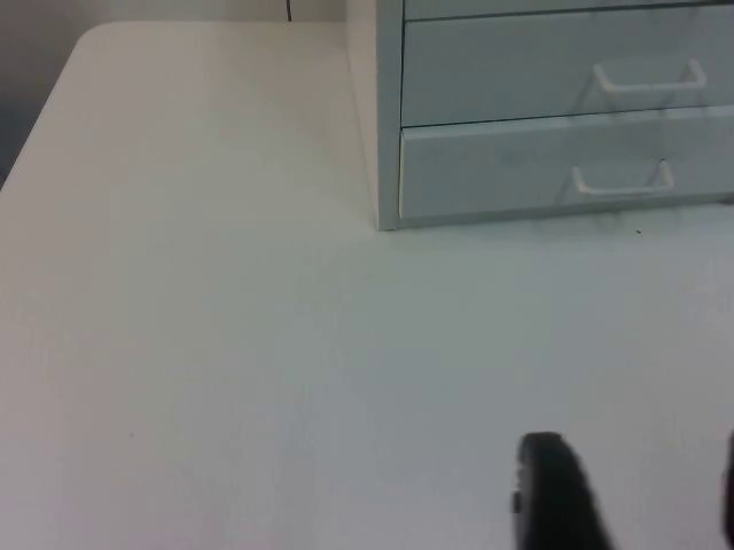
Out of the cabinet at pixel (x=388, y=116) and the spot at (x=578, y=502), closest to the camera is the spot at (x=578, y=502).
Out of the spot at (x=31, y=276) and the spot at (x=329, y=167), closest to the camera is the spot at (x=31, y=276).
Out of the spot at (x=345, y=457) and the spot at (x=95, y=300), closest to the camera is the spot at (x=345, y=457).
Out of the spot at (x=232, y=104) and the lowest handle at pixel (x=623, y=190), closest to the camera is the lowest handle at pixel (x=623, y=190).
The z-distance from the camera to the spot at (x=569, y=241) is 0.536 m.
As the crow flies, the cabinet at pixel (x=388, y=116) to the lowest handle at pixel (x=623, y=190) is 0.191 m.
A string stretched from the spot at (x=345, y=457) to the spot at (x=232, y=104) would measure 0.373 m.
